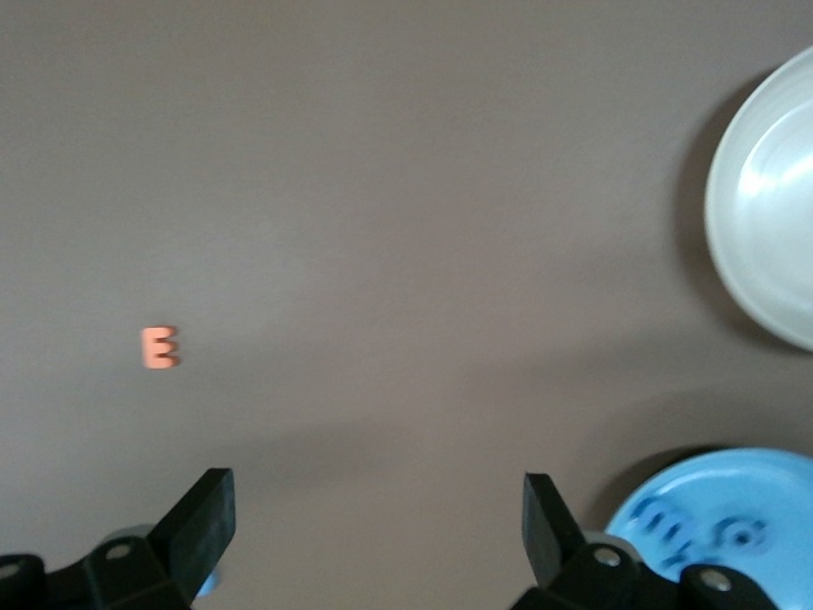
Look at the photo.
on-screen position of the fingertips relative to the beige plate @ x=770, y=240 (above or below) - below
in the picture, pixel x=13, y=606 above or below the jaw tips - below
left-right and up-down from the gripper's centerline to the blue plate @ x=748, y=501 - right: 24.6 cm and down: 8.6 cm
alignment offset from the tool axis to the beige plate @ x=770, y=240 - right: 24.9 cm and up: 9.4 cm
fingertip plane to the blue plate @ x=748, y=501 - 17.0 cm
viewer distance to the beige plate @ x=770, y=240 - 32.4 cm
